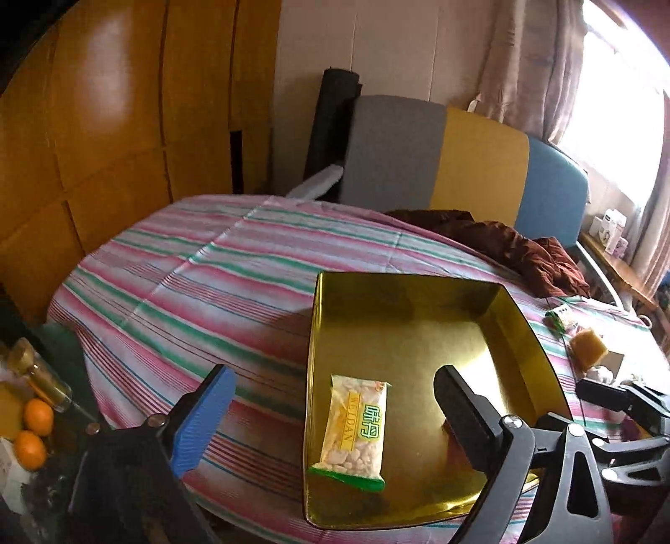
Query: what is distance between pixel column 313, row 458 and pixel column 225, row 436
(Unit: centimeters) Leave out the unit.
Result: 8.6
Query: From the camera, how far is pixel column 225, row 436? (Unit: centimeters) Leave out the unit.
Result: 20.0
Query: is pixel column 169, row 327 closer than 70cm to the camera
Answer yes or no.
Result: yes
